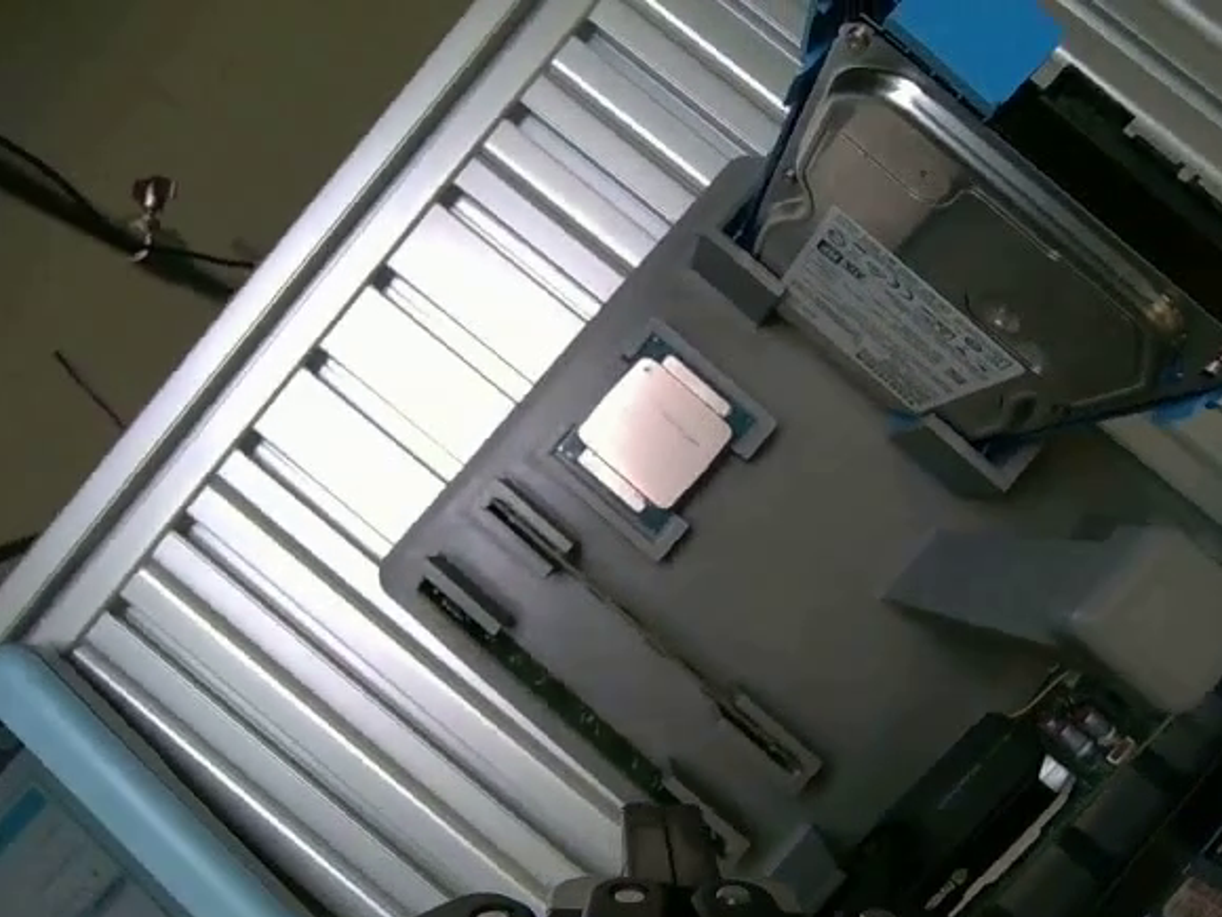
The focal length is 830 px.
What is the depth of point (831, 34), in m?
0.161
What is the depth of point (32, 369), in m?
1.022
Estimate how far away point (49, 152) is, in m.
0.984
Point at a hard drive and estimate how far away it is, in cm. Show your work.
Position in the image: (970, 294)
Edges: (789, 139), (1112, 414)
Span in pixels = √((1112 − 789)² + (414 − 139)²) = 424 px
True span ≈ 10.0 cm
Depth = focal length × true span / span in pixels = 830 × 10.0 / 424 = 19.6 cm
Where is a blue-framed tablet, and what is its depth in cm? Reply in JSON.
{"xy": [81, 886], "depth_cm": 27.9}
